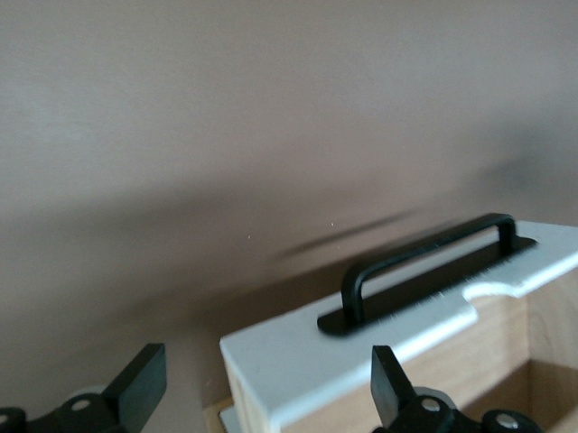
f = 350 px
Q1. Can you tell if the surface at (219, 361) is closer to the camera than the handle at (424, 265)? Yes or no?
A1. No

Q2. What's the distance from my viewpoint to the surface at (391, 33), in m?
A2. 0.383 metres

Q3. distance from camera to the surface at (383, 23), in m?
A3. 0.376 metres

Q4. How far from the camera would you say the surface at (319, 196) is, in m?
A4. 0.373 metres

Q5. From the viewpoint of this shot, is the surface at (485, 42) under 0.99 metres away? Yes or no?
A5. Yes

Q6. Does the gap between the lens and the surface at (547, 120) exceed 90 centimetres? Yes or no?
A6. No

